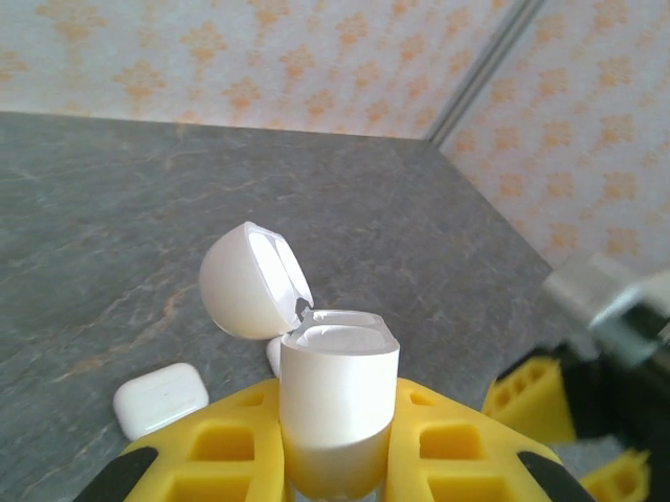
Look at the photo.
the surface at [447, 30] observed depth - 70.9 cm
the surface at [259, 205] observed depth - 50.0 cm
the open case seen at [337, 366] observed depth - 6.4 cm
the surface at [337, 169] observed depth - 63.7 cm
